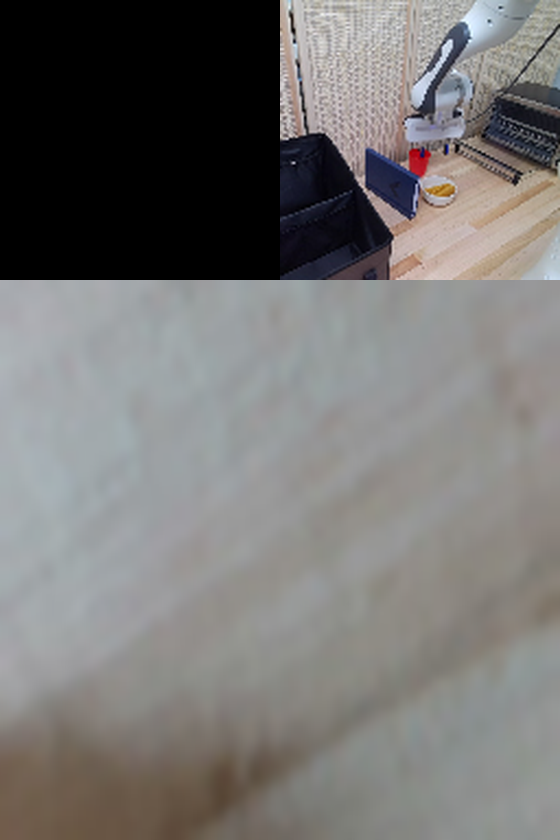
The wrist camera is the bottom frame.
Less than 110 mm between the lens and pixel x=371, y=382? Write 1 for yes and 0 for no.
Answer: 0
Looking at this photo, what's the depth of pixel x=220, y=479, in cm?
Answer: Approximately 14.9 cm
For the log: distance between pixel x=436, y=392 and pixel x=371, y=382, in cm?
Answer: Approximately 0.7 cm
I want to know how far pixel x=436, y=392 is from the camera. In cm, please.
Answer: Approximately 14.6 cm
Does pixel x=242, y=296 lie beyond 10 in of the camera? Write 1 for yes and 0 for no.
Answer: 0
